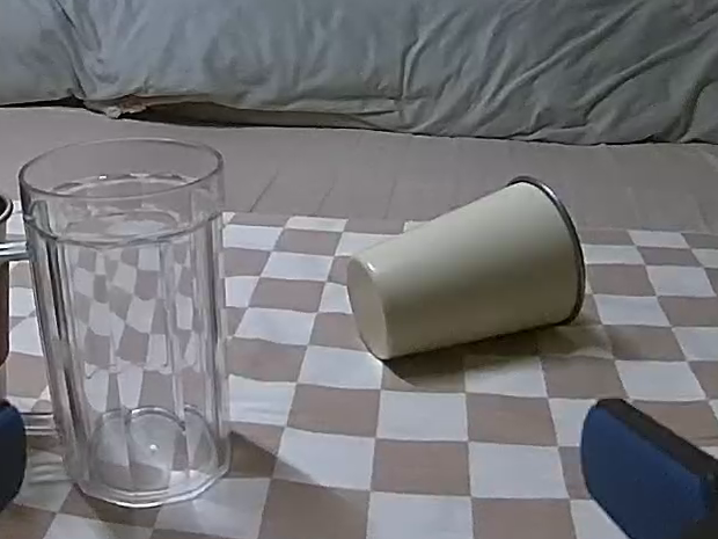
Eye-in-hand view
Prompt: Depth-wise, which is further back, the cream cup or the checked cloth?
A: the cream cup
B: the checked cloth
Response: A: the cream cup

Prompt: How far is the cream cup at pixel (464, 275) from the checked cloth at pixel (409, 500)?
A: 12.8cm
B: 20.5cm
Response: A: 12.8cm

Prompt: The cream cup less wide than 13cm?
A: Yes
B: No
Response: A: Yes

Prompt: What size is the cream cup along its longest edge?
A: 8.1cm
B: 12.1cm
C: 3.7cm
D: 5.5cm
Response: B: 12.1cm

